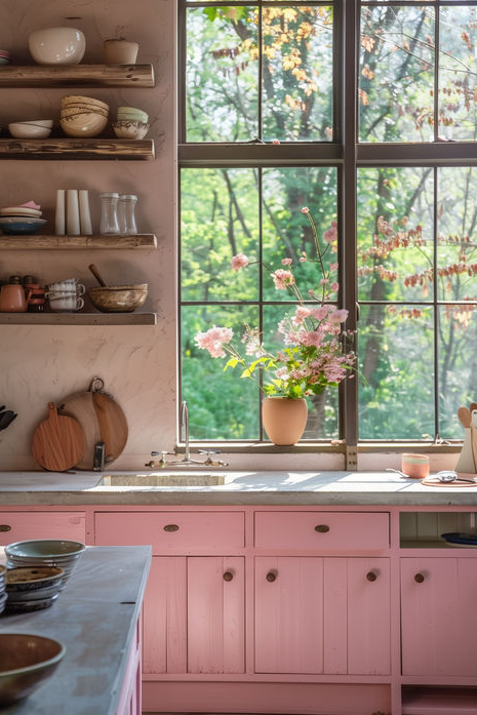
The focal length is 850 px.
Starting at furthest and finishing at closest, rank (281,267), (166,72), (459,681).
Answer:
(281,267)
(166,72)
(459,681)

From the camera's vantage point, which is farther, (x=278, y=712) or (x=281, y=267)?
(x=281, y=267)

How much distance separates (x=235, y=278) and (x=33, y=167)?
2705 millimetres

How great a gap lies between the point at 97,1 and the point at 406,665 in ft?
11.0

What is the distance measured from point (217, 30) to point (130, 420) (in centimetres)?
206

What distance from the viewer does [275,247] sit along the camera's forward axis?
612cm

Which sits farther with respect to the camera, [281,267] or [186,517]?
[281,267]

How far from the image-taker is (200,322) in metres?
6.94

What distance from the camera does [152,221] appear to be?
4.14 m

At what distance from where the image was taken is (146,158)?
4.04m

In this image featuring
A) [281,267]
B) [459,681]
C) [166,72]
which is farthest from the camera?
[281,267]

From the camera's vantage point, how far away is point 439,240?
176 inches

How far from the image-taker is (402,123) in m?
4.41

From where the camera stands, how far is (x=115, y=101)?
4142mm

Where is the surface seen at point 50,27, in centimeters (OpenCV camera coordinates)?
(-91, -161, 414)

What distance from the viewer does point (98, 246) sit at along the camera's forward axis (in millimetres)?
3918

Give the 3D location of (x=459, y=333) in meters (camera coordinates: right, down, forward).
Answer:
(1.22, -0.13, 4.72)

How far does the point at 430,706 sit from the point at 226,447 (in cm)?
147

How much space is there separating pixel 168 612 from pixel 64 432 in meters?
1.02

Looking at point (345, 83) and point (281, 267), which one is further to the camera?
point (281, 267)

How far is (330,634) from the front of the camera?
11.5 feet

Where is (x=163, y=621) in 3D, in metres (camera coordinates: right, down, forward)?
(-0.31, 1.09, 3.52)

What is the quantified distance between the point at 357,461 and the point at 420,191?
58.7 inches
